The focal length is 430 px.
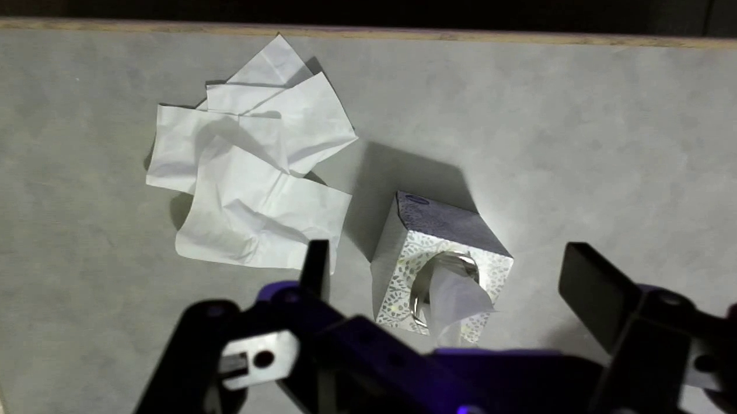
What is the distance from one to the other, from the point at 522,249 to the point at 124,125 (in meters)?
0.524

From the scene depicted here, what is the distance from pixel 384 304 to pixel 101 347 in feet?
1.475

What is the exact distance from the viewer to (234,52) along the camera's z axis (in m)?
0.482

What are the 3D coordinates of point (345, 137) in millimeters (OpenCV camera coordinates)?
(-27, -82, 505)

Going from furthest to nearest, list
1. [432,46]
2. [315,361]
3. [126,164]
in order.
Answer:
[126,164], [432,46], [315,361]

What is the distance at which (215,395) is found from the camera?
0.273 feet

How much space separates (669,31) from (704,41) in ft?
3.149

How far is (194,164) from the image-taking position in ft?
1.680

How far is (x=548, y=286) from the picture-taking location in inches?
23.47

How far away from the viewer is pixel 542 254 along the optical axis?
0.579 meters

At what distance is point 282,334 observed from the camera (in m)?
0.109

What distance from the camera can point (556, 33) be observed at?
0.485 meters

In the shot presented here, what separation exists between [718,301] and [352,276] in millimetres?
524

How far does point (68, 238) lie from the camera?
1.826ft

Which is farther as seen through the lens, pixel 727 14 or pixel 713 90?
pixel 727 14

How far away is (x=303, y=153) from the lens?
50.3cm

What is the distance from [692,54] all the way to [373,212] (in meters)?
0.415

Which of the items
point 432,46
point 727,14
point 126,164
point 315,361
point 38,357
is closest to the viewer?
point 315,361

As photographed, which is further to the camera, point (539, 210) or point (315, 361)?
point (539, 210)

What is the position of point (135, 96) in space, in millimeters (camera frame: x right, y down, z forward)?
(-270, -128, 496)

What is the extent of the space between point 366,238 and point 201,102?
0.855ft

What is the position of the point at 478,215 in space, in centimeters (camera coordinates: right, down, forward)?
(13.9, 1.1, 54.1)

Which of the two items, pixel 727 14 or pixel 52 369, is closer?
pixel 52 369
